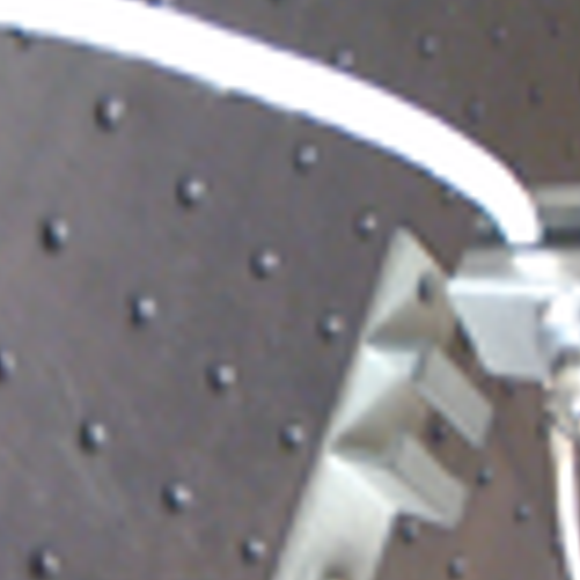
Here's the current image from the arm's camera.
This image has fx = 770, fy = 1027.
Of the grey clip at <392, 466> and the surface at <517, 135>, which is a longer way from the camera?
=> The surface at <517, 135>.
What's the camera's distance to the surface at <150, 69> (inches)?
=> ~6.9 inches.
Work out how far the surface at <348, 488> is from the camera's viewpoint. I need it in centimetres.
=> ~20.8 centimetres.
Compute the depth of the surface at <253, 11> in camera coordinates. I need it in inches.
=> ~7.6 inches.
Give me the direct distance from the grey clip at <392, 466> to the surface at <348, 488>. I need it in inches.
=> ~1.0 inches.
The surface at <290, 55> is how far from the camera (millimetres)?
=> ~199 millimetres.
